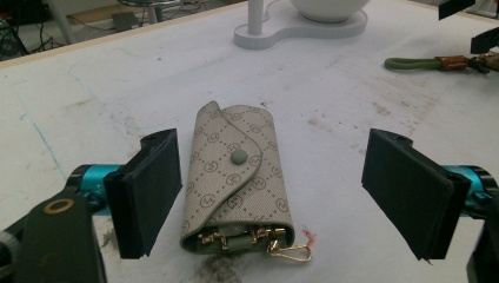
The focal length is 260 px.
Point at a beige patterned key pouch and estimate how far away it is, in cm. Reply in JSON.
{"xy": [235, 209], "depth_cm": 13.7}
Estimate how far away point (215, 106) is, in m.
0.195
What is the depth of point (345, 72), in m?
0.307
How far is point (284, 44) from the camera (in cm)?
36.0
